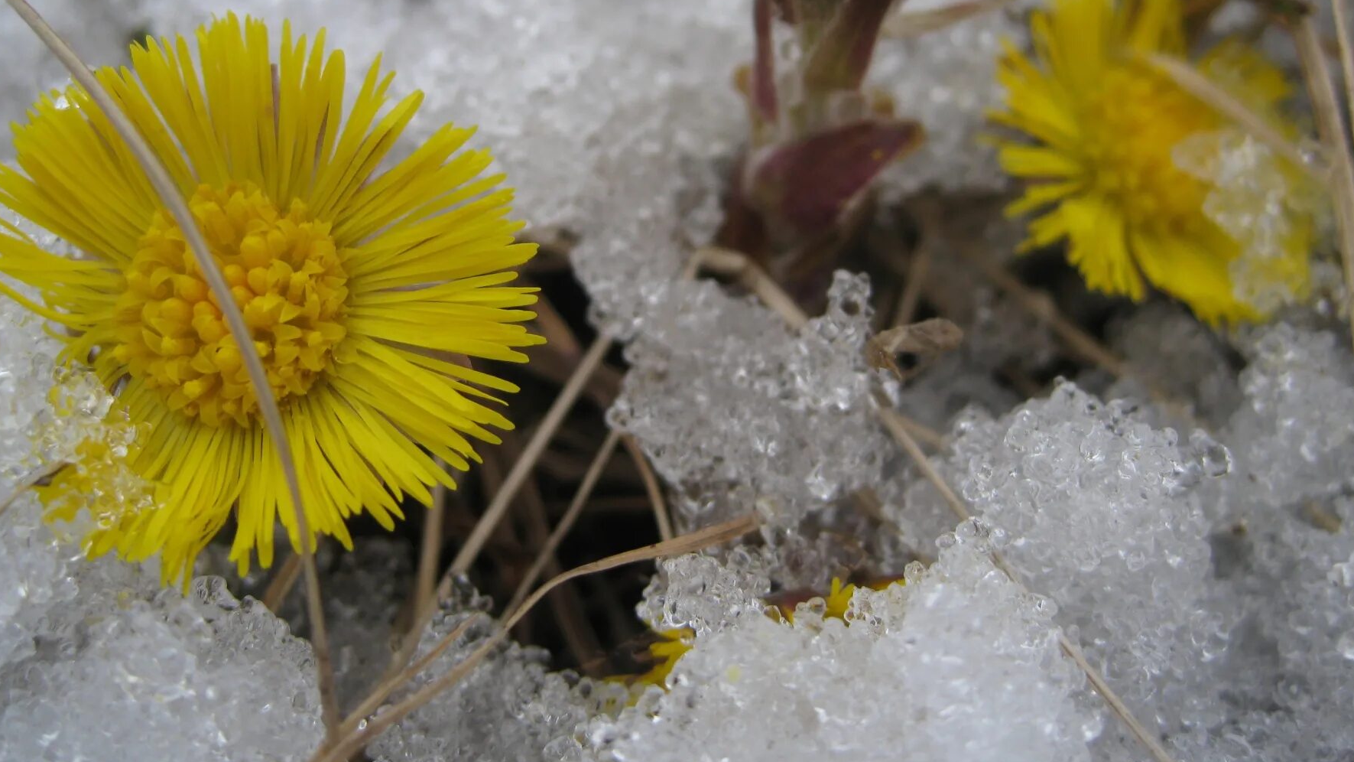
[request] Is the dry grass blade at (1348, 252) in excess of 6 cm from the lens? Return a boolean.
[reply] True
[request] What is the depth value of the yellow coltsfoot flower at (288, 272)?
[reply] 6.7 cm
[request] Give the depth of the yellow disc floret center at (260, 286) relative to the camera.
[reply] 6.6 cm
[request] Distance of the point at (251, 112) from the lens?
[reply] 6.9 cm
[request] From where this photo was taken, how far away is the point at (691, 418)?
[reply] 7.5 cm
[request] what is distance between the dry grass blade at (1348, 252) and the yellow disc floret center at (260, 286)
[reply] 5.9 cm
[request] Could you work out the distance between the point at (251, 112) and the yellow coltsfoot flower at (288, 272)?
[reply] 0.9 cm
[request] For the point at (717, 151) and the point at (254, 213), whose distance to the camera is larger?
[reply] The point at (717, 151)
